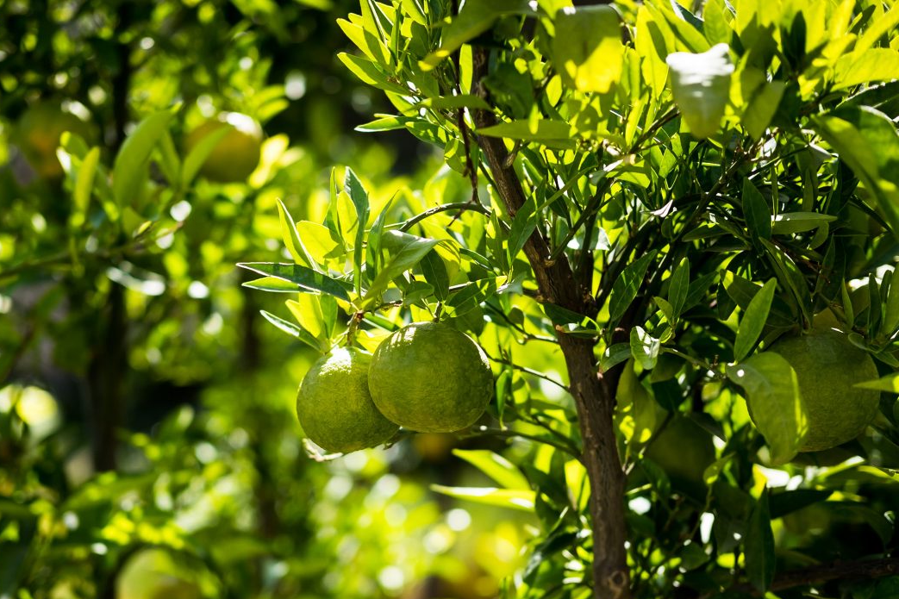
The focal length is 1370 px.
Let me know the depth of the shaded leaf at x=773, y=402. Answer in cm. About 65.2 cm
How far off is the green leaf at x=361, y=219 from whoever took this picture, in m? About 0.733 m
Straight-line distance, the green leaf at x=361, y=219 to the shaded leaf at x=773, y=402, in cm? About 23.3 cm
